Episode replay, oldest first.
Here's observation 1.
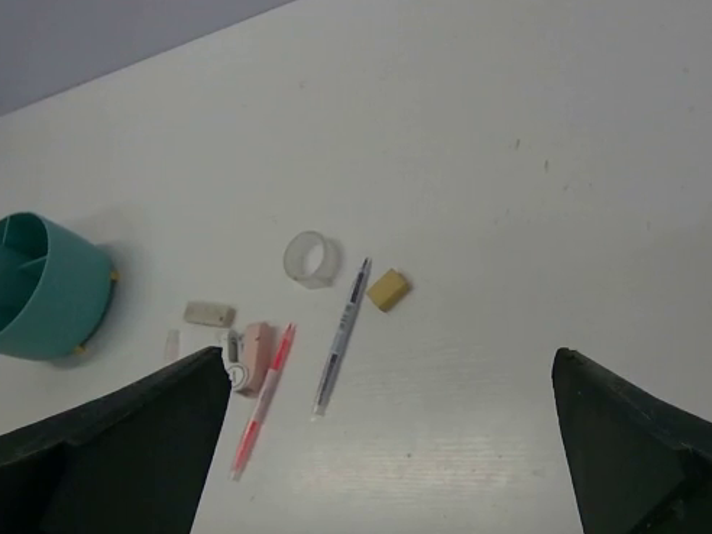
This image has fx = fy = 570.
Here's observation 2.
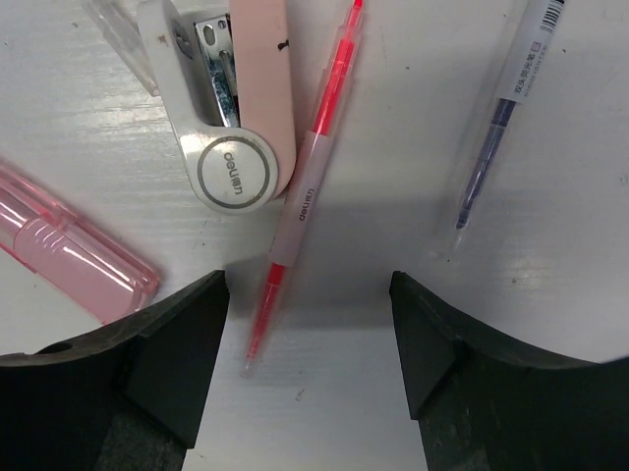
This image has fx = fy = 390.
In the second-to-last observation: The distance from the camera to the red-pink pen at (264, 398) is 519mm.
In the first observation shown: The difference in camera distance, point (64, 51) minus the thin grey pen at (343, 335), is 322mm.
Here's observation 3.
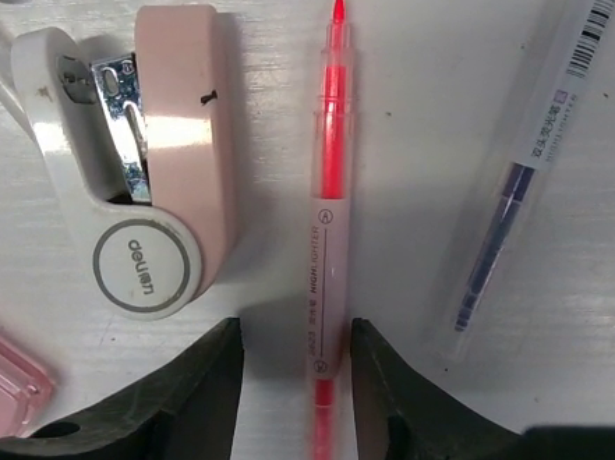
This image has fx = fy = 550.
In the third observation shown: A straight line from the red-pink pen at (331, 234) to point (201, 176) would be 36mm long.
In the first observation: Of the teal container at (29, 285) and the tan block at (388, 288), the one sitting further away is the teal container.
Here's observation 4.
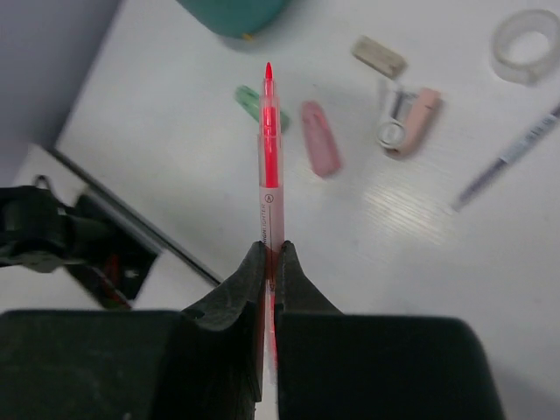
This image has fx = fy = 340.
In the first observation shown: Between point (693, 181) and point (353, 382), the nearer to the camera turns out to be point (693, 181).
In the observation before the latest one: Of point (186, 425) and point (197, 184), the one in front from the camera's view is point (186, 425).
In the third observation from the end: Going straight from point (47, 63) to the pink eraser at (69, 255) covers 67mm.
